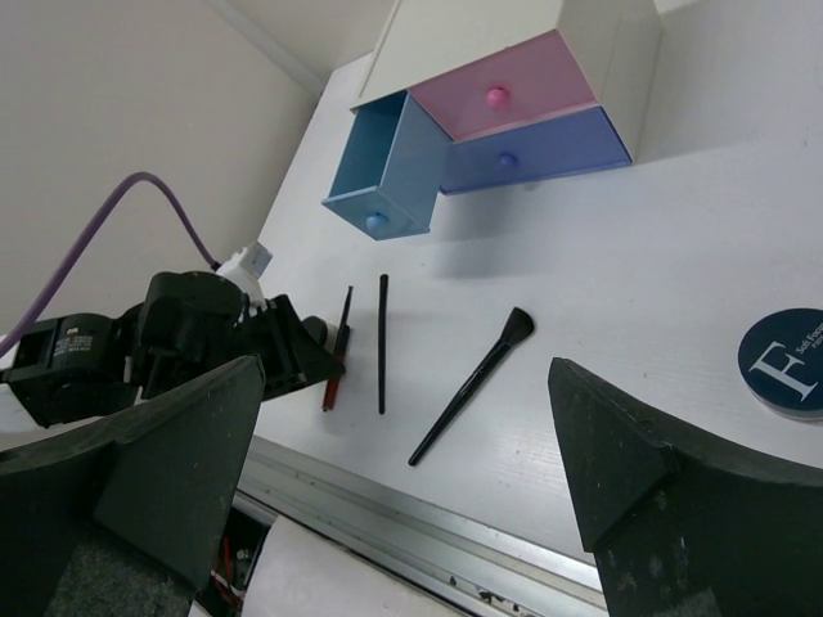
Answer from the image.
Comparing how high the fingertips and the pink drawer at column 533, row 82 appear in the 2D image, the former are lower.
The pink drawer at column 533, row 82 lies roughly 0.330 m from the fingertips.
